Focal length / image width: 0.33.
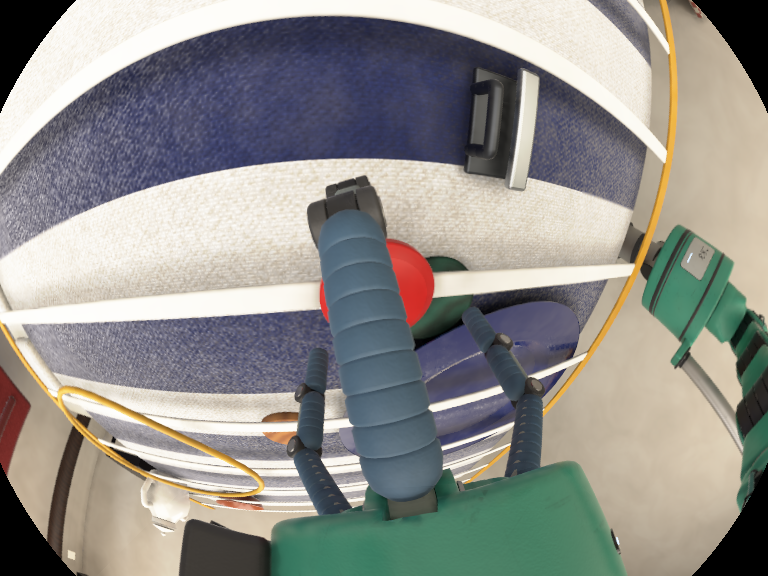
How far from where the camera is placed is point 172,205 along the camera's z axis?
6.30 inches

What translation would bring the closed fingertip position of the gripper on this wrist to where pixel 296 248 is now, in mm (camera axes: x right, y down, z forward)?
(-77, -42, 37)

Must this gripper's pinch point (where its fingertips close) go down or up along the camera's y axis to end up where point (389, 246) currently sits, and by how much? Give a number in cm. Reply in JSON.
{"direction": "up", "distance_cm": 3.5}

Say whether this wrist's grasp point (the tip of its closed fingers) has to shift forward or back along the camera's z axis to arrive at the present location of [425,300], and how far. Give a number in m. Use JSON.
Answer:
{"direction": "forward", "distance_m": 0.021}

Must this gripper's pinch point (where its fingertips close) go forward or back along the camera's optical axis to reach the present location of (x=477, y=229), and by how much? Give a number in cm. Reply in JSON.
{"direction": "forward", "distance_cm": 6.6}

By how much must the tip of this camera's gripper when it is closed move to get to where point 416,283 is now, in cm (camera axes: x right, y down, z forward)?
(2.4, -1.0, 0.7)

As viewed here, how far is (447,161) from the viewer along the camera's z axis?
0.650ft

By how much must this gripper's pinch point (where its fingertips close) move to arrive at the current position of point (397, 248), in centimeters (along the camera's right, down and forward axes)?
(0.9, -3.4, -0.5)

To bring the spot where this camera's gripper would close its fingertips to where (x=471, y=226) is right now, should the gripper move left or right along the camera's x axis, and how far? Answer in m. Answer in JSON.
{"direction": "right", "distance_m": 0.088}

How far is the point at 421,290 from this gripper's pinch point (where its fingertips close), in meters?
0.03

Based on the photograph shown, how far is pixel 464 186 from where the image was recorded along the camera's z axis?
8.43 inches

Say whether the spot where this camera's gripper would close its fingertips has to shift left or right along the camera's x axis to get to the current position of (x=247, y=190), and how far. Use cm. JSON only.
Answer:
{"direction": "left", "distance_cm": 11.0}

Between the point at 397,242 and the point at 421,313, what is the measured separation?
0.214 ft

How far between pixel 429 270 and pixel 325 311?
0.08m

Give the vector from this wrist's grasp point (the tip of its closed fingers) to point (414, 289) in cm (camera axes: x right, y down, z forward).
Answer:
(2.3, -0.6, 0.9)

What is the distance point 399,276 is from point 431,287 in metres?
0.03

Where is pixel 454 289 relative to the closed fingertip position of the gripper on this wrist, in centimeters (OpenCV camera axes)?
(6.1, -0.6, 3.9)

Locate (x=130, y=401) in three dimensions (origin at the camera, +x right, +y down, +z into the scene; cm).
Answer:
(-47.8, 21.4, 27.2)

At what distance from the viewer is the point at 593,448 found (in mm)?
1238

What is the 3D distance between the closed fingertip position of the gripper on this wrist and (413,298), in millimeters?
26
